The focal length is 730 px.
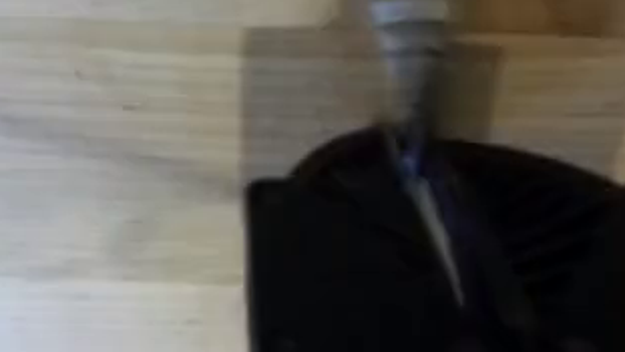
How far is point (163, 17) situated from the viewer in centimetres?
18.3

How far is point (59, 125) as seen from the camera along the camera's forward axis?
0.199 m

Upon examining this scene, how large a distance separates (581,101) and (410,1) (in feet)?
0.188

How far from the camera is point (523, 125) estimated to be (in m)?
0.208

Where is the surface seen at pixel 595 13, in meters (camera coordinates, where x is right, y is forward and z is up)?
(0.072, 0.191, 0.042)

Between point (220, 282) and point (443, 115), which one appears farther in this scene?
point (220, 282)

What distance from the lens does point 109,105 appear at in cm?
19.6

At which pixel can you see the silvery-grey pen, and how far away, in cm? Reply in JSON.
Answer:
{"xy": [414, 43], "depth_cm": 19.1}

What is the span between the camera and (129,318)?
0.788ft

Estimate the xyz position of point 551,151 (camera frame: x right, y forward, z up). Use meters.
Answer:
(0.067, 0.214, 0.007)

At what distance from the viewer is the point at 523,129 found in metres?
0.209

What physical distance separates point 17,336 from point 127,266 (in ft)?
0.164

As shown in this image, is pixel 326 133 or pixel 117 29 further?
pixel 326 133

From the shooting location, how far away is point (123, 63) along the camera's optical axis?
190mm

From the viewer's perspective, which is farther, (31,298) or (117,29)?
(31,298)

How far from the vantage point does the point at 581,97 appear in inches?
8.06

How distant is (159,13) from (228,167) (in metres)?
0.050

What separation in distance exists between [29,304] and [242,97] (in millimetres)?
103
